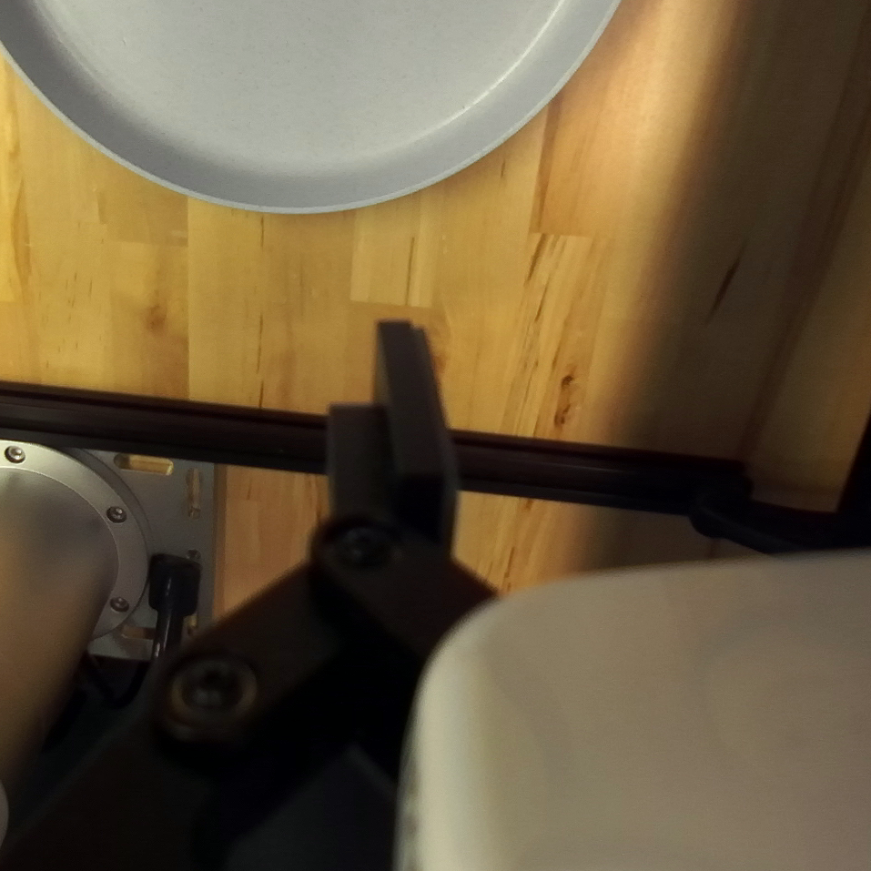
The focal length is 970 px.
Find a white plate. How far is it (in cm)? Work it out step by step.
Pixel: (297, 43)
Endpoints: (5, 50), (588, 50)
Size in pixels = 588 - 5 = 583 px
Actual size ~ 21.3 cm
Distance = focal length * actual size / size in pixels = 970 * 21.3 / 583 = 35.4 cm
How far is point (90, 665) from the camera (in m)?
0.503
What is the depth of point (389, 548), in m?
0.103
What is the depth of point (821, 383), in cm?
40.9
